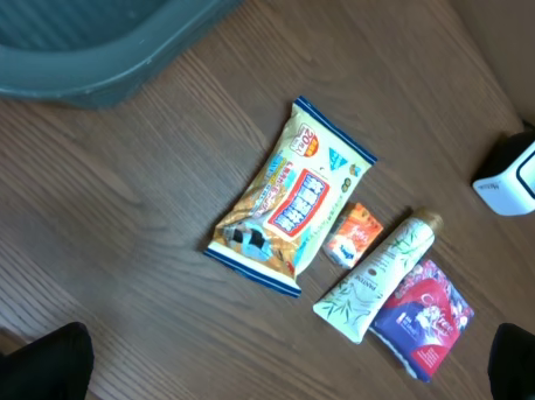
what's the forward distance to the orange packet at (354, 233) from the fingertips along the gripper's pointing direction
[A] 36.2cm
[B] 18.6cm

A

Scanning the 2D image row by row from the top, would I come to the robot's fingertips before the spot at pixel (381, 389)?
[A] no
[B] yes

B

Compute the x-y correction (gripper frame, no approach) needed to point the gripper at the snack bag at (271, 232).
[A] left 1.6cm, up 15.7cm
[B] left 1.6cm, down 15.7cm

B

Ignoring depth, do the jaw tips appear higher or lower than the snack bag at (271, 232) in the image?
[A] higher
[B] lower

B

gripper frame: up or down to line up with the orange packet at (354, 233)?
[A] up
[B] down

B

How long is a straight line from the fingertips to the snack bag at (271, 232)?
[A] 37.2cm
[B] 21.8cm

A

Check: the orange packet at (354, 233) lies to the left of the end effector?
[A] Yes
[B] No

B

